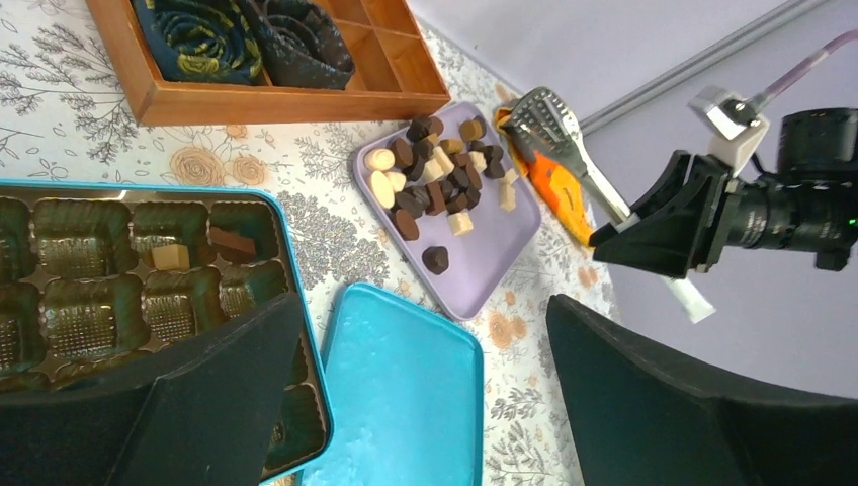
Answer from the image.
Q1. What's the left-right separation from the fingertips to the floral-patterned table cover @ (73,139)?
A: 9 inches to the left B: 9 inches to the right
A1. A: 9 inches to the left

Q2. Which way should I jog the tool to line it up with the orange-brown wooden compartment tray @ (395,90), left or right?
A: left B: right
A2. A: left

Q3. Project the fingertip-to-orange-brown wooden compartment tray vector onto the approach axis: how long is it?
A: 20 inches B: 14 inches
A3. B: 14 inches

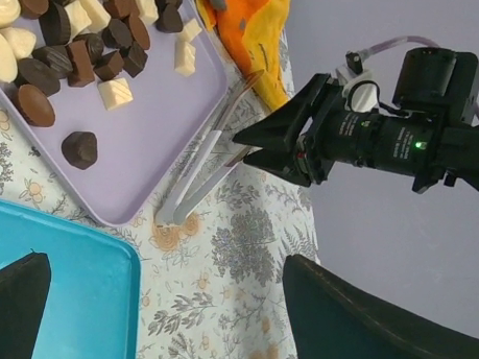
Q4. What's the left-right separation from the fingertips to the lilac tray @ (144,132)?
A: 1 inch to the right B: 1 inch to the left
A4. B: 1 inch to the left

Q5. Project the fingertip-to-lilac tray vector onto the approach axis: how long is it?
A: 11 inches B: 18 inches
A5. A: 11 inches

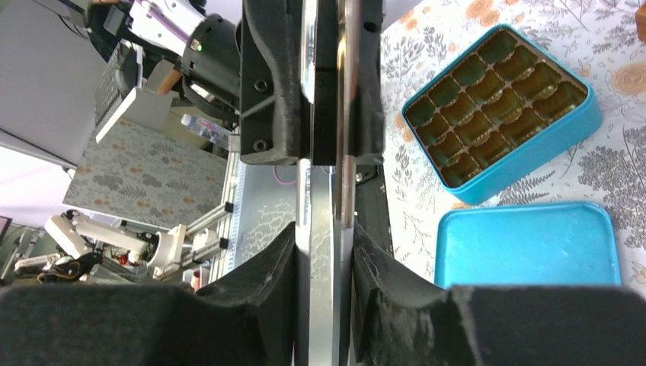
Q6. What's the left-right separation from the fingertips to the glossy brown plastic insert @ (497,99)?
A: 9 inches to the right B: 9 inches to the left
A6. A: 9 inches to the right

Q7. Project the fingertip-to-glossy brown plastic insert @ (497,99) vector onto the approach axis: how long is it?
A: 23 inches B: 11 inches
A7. B: 11 inches

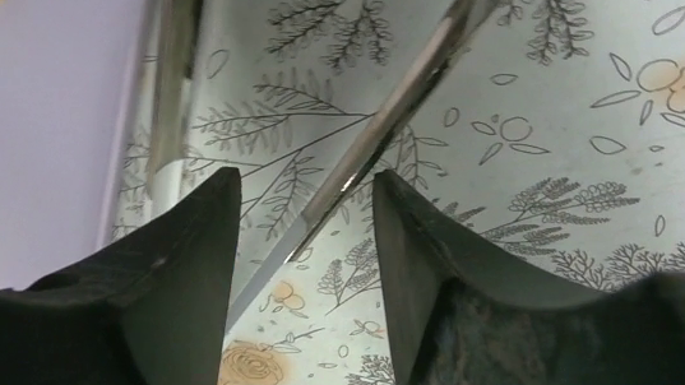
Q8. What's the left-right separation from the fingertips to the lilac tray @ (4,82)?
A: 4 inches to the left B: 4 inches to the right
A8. A: 4 inches to the left

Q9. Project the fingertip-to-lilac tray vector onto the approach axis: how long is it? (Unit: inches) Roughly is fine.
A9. 2 inches

